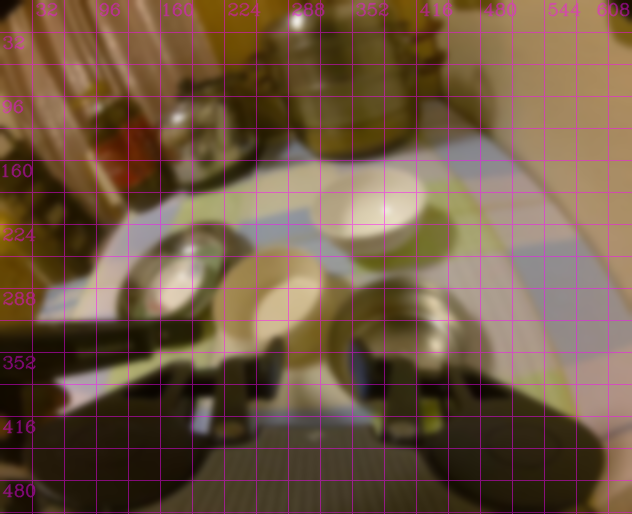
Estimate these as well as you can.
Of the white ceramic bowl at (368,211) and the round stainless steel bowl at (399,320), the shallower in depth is the round stainless steel bowl.
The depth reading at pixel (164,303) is 386 millimeters.
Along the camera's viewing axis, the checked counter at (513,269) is 265 millimeters out.
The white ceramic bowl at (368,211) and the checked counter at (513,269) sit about 184 millimeters from each other.
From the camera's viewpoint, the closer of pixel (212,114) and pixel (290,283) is pixel (290,283).
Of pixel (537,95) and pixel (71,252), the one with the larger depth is pixel (71,252).
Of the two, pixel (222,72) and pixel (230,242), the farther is pixel (222,72).
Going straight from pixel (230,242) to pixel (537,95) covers 485 millimeters.
